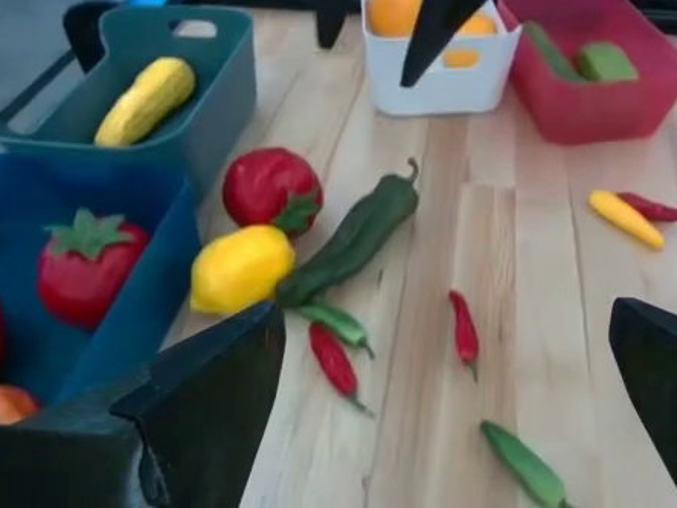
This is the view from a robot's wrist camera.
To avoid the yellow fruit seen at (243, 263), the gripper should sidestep right.
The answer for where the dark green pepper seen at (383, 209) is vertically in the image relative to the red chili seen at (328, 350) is up.
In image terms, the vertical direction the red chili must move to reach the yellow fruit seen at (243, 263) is up.
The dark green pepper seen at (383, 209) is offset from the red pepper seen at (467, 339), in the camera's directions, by 5 cm left, 8 cm up and 5 cm forward.
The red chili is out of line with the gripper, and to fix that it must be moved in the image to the right.
